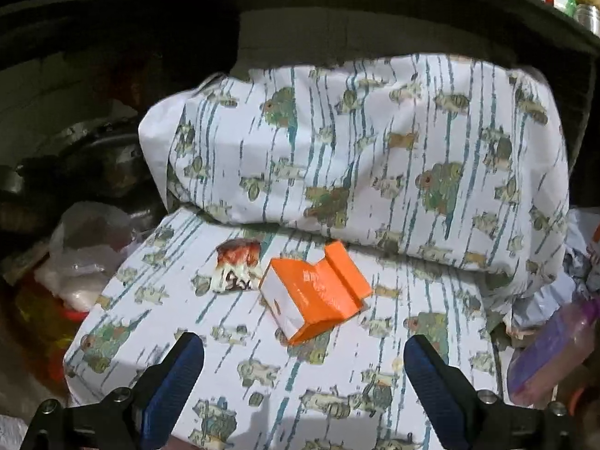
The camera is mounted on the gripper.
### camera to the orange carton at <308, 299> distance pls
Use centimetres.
Around 31cm.

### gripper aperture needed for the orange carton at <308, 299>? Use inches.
Around 4in, I'd say.

